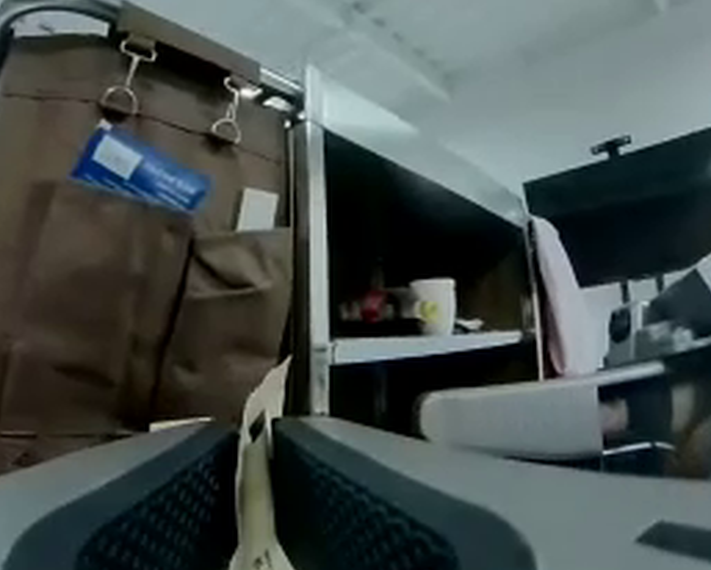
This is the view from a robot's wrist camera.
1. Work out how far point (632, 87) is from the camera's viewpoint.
283.0 cm from the camera.
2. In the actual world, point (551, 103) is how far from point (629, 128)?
Roughly 65.5 cm in a straight line.
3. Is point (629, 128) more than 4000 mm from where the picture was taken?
no
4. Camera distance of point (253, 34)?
That's 252.6 cm.
